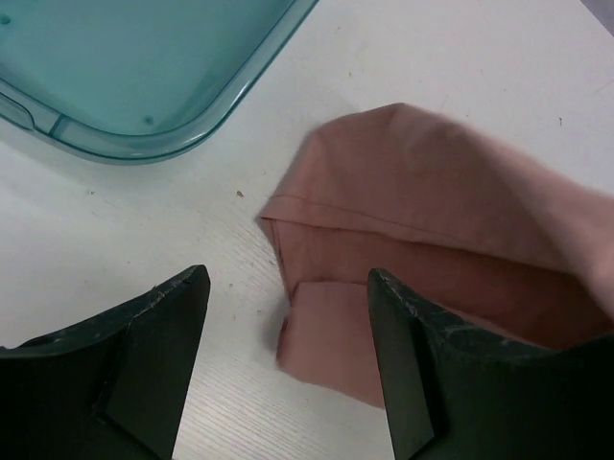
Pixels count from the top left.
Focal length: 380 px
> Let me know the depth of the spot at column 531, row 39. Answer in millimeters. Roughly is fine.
about 459 mm
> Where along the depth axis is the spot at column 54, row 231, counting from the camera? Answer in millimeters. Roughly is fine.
about 288 mm
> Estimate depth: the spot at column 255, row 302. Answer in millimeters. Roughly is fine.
about 329 mm
